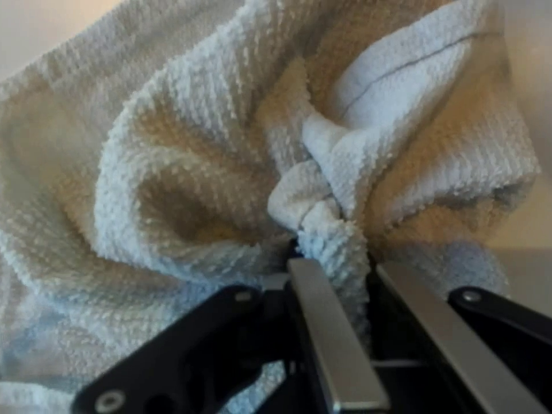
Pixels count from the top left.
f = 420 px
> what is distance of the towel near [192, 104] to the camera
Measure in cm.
13.5 centimetres.
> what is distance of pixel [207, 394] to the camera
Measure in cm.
9.7 centimetres.
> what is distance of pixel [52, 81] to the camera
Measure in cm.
15.3 centimetres.
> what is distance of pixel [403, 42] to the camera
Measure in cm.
13.2 centimetres.
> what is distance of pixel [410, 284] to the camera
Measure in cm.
11.1 centimetres.
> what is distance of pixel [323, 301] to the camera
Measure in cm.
10.2 centimetres.
